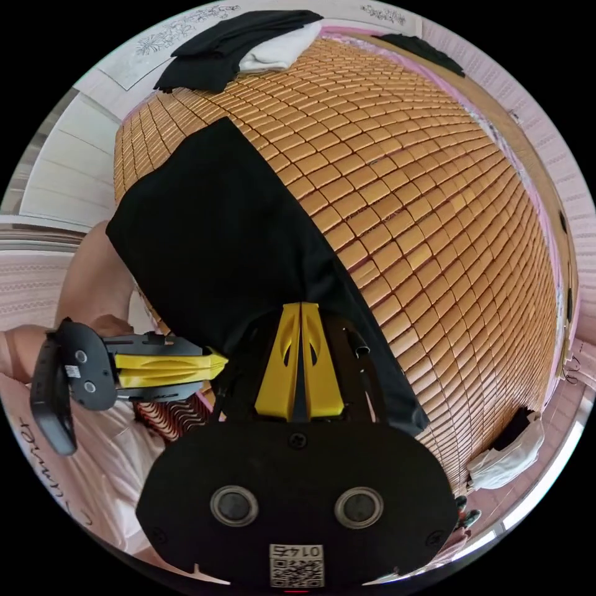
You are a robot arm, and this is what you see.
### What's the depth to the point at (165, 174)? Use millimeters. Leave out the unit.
166

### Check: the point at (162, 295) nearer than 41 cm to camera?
yes

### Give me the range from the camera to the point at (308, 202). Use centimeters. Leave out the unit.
17.0

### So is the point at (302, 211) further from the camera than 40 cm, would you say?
no

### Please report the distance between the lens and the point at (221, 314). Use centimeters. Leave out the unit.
18.0

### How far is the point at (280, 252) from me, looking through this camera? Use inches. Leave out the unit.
6.9

